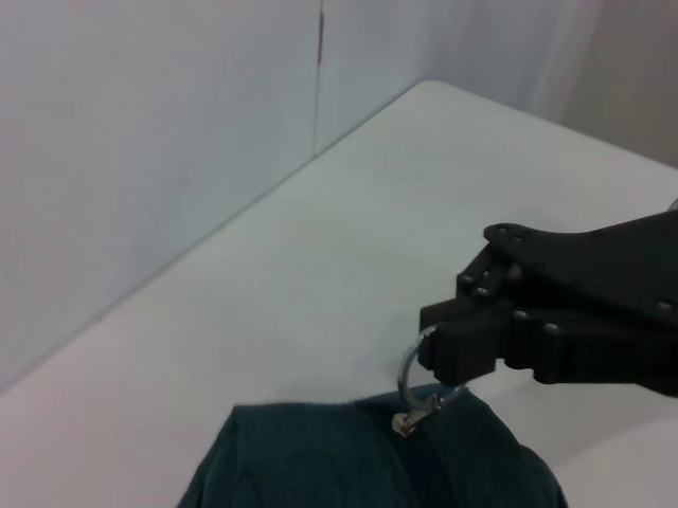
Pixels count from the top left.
### how far away is the wall at pixel (160, 139) from the surface at (340, 138)
Options: 48.6 cm | 25.5 cm
25.5 cm

### depth of the wall at pixel (160, 139)
Options: 112.7 cm | 70.3 cm | 43.9 cm | 27.4 cm
43.9 cm

### The surface at (132, 410) from the surface at (228, 32), distance?
Options: 39.9 cm | 94.3 cm | 61.3 cm | 25.9 cm
25.9 cm

### Distance of the surface at (310, 252) relative to the surface at (250, 163)?
Options: 17.6 cm | 2.5 cm | 9.1 cm | 4.8 cm
9.1 cm

### How far from the camera would you say the surface at (340, 138) is?
Options: 14.5 cm | 6.8 cm | 65.7 cm | 30.9 cm
65.7 cm

### Where along the depth axis is the surface at (265, 180), counting from the camera?
Options: 57.8 cm | 116.6 cm
57.8 cm

### What distance is there between the surface at (180, 321) and the surface at (265, 180)?
Options: 74.0 cm | 34.8 cm | 7.7 cm | 16.4 cm
16.4 cm

### which of the surface at (228, 32) and the surface at (310, 252) does the camera see from farther away
Options: the surface at (228, 32) | the surface at (310, 252)
the surface at (310, 252)

